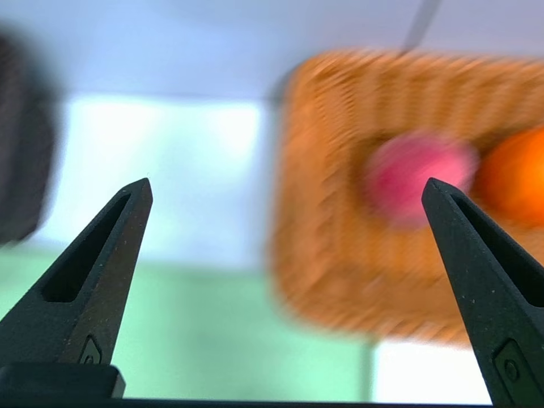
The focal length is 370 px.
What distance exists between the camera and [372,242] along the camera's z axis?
1.041 feet

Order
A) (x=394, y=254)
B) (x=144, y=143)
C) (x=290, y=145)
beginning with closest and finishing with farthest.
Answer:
(x=290, y=145), (x=394, y=254), (x=144, y=143)

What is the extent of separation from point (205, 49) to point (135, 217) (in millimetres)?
237

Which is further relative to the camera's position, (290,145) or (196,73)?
(196,73)

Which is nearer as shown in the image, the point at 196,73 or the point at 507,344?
the point at 507,344

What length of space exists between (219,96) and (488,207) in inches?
10.43

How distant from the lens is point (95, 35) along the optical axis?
0.987ft

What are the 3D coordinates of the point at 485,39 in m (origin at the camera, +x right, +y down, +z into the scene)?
(0.151, -0.116, 0.269)

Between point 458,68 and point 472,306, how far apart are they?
22.9cm

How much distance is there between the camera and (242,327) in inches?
12.52

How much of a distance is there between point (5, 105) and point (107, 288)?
0.271 metres

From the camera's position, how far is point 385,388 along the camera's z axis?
0.300 m

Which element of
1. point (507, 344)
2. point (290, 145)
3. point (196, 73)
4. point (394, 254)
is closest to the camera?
point (507, 344)

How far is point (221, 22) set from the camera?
10.84 inches

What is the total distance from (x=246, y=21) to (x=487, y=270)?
0.245 meters

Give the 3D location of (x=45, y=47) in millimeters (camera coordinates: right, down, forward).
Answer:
(-204, -141, 321)

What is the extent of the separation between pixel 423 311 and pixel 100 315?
22.1 centimetres

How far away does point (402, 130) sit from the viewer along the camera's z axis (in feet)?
1.088

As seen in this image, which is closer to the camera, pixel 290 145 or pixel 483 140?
pixel 290 145

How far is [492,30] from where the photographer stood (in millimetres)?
260

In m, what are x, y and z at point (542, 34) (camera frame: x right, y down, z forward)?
(0.184, -0.115, 0.260)

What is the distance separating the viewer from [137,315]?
12.79 inches

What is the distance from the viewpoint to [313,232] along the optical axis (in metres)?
0.311
